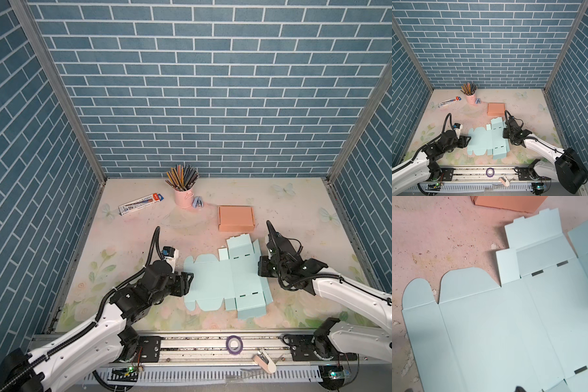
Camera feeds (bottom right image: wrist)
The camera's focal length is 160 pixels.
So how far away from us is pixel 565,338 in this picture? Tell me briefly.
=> Pixel 565,338 lies at roughly 10.1 inches from the camera.
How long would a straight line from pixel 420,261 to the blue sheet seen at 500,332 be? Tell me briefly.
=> A string stretched from pixel 420,261 to the blue sheet seen at 500,332 would measure 5.4 inches.
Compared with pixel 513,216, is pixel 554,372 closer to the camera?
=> Yes.
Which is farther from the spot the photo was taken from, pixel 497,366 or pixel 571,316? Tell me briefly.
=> Of pixel 497,366 and pixel 571,316, the one sitting further away is pixel 571,316.
